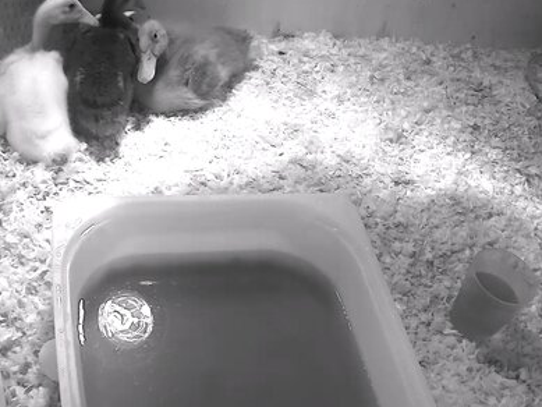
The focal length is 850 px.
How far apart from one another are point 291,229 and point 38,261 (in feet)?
1.49

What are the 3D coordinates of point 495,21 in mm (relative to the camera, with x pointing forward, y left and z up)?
(2215, -595, 484)

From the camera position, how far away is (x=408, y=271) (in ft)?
5.35

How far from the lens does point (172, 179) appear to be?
171cm

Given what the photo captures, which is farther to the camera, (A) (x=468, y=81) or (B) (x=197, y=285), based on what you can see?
(A) (x=468, y=81)

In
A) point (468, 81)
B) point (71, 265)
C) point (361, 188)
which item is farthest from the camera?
point (468, 81)

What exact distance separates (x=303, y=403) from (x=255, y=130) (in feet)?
2.18

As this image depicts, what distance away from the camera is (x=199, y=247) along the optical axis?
5.15 ft

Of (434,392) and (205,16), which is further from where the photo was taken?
(205,16)

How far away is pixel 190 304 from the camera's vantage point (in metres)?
1.51

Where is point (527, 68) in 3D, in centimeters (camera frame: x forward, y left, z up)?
(218, -67, 35)

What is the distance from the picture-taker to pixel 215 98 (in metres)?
1.87

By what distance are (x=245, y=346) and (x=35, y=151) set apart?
0.55 m

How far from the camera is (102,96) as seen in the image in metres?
1.67

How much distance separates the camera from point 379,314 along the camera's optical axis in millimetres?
1470

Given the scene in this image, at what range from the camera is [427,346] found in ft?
4.96

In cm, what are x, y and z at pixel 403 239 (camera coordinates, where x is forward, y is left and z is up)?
(168, -27, -7)

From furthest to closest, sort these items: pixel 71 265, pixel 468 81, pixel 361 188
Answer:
1. pixel 468 81
2. pixel 361 188
3. pixel 71 265

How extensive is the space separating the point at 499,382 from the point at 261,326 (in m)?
0.43

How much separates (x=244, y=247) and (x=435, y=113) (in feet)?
2.19

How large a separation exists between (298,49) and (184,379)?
96 cm

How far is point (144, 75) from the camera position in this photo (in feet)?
5.74
